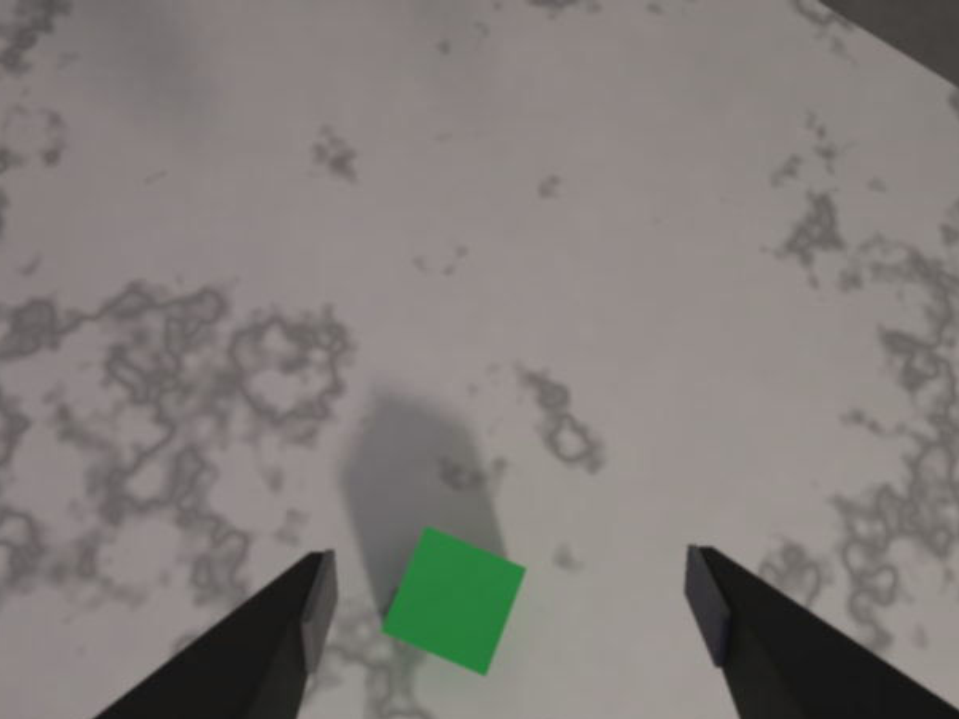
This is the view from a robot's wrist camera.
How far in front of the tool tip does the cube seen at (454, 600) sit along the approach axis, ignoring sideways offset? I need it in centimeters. 4.7 cm
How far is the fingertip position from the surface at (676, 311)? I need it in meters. 0.149 m
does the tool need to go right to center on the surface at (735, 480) yes
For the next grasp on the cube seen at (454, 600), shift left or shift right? left
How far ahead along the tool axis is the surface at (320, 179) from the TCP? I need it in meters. 0.151 m
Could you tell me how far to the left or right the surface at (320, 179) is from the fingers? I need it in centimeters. 6.2 cm left
